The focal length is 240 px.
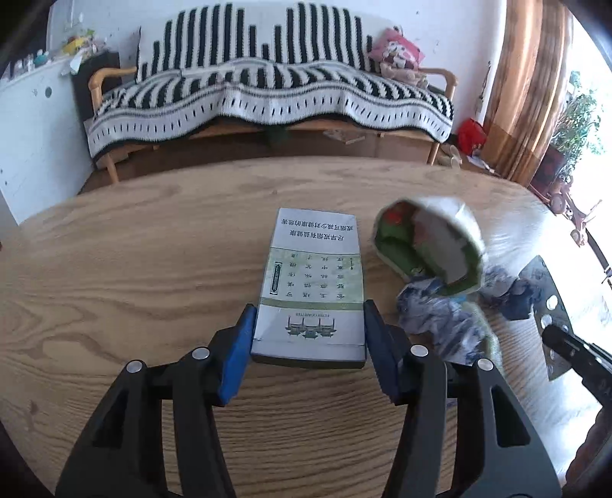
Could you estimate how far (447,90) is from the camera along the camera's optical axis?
0.836 m

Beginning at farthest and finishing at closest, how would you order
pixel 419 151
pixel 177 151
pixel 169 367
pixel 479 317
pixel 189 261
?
pixel 419 151, pixel 177 151, pixel 189 261, pixel 479 317, pixel 169 367

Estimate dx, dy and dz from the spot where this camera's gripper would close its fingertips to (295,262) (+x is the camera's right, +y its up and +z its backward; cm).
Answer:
(-0.7, 2.7, -0.4)

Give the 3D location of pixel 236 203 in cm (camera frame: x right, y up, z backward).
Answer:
(-6.7, 4.2, -21.2)

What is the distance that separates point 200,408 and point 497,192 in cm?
47.7

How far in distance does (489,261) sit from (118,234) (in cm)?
37.7

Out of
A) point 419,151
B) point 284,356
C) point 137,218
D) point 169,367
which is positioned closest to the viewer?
point 169,367

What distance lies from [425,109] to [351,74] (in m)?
0.359

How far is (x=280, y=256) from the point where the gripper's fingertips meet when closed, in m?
0.035

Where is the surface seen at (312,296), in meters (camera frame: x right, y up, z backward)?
(0.003, -0.025, -0.120)

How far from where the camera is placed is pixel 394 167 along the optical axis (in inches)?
11.45

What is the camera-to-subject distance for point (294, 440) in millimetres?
94

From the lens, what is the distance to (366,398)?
0.112 metres

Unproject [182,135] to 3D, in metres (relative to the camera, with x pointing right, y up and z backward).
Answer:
(-0.452, 0.411, -0.693)

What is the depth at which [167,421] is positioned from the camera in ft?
0.291

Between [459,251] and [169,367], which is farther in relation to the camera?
[459,251]

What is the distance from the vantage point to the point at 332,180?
0.251m

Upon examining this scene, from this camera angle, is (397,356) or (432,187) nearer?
(397,356)

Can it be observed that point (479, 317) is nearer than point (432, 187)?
Yes

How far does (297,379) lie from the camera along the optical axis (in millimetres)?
119

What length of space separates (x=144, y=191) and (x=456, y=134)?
2.482 metres

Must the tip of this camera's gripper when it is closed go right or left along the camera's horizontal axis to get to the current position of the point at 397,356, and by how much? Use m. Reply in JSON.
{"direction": "right", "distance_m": 0.034}

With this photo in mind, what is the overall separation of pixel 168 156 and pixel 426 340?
1.452 meters

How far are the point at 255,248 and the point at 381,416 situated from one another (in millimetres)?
146

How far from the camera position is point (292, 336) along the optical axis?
0.106m

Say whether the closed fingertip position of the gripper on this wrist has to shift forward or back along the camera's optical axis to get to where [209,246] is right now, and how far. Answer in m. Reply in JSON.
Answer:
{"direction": "forward", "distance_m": 0.045}

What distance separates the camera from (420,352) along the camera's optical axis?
0.243 feet
